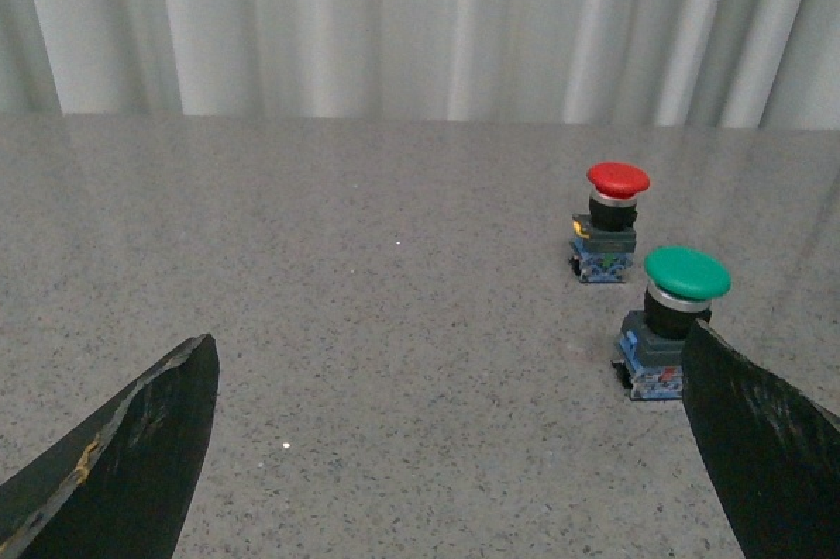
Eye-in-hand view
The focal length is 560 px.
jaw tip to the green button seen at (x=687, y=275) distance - 8.0 in.
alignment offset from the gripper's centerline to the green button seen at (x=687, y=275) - Right: 5.1 in; down: 3.1 in.
